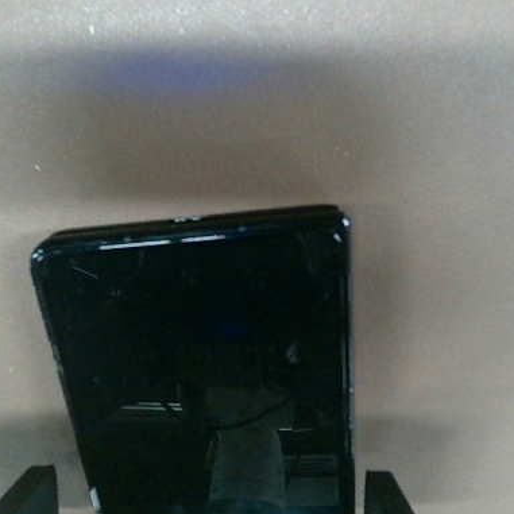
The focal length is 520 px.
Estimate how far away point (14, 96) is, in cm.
11.0
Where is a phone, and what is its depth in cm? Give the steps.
Position in the image: (197, 329)
Edge pixels: (71, 414), (351, 408)
Size in pixels = √((351 − 71)² + (414 − 408)²) = 280 px
True size ≈ 7.0 cm
Distance = focal length × true size ÷ size in pixels = 520 × 7.0 ÷ 280 = 13.0 cm
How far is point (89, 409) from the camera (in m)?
0.130
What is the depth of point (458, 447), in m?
0.150
